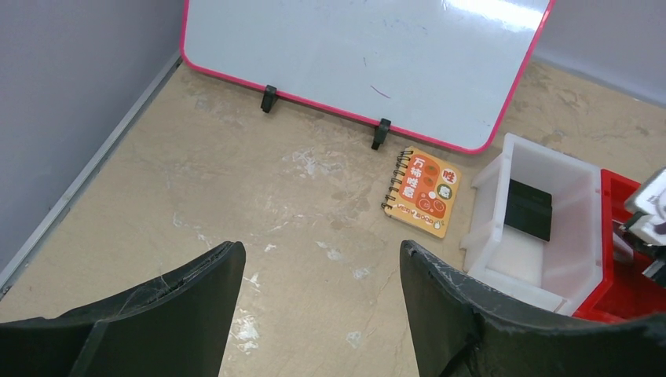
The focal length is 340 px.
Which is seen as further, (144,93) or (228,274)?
(144,93)

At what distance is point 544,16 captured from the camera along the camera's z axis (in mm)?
367

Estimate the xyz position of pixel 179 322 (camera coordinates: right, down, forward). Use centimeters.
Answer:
(-4.1, 3.4, 8.7)

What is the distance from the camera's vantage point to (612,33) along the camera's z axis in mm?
538

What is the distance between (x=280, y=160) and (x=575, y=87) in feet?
1.67

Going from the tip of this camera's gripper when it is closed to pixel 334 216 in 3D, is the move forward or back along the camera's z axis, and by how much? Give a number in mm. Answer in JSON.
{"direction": "forward", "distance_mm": 257}

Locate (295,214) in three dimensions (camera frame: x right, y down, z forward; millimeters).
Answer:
(-50, 26, 400)

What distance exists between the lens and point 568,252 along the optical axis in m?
0.38

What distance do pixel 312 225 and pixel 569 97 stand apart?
0.48 metres

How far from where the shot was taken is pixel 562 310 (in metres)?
0.35

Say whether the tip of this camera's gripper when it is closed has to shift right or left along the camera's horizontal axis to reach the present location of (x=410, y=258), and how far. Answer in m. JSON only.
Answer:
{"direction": "right", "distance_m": 0.035}

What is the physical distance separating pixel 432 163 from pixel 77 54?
0.42 meters

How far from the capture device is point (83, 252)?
34.9 centimetres

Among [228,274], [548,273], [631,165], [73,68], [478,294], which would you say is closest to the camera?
[478,294]

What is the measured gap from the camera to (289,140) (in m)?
0.44

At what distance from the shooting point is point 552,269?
0.39 m

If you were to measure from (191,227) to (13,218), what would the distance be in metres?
0.17

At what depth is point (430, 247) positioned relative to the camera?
0.41 meters

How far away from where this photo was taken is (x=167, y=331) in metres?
0.08

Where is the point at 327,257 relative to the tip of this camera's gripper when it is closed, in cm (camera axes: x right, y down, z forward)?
(-0.5, 4.9, 23.6)

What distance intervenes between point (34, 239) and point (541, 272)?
0.58 m

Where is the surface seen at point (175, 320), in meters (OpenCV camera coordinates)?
(-0.041, 0.032, 0.085)

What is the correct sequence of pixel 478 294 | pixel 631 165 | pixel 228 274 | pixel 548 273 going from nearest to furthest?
pixel 478 294 → pixel 228 274 → pixel 548 273 → pixel 631 165

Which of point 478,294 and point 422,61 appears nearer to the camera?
point 478,294

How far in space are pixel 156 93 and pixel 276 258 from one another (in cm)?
28.4

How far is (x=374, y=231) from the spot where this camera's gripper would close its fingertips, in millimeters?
263
